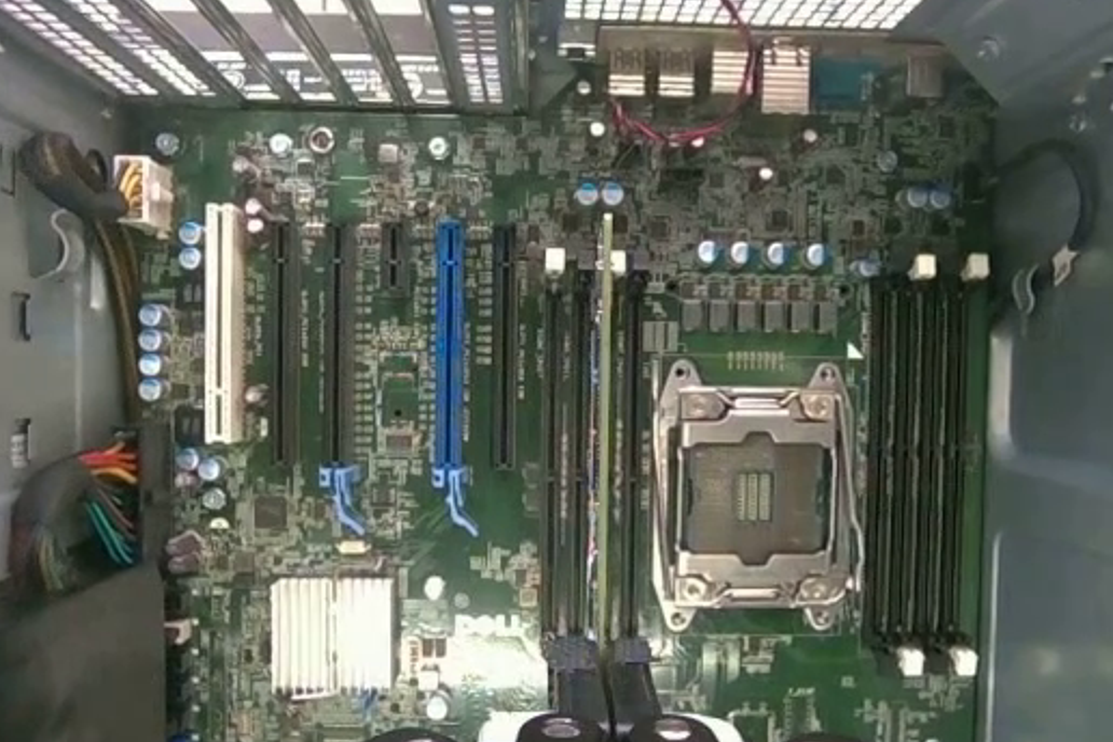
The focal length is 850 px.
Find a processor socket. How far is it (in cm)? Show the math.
Position in the image: (753, 525)
Opposite edges: (754, 389), (754, 607)
Size in the image = 607 - 389 = 218 px
Physical size ~ 8.3 cm
Distance = focal length * physical size / size in the image = 850 * 8.3 / 218 = 32.4 cm
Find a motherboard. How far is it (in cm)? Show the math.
Position in the image: (514, 385)
Opposite edges: (178, 453), (982, 419)
Size in the image = sqrt((982 - 178)**2 + (453 - 419)**2) = 805 px
Physical size ~ 30.6 cm
Distance = focal length * physical size / size in the image = 850 * 30.6 / 805 = 32.3 cm
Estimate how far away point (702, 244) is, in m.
0.318
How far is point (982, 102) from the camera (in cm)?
32.8
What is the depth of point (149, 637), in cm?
28.6
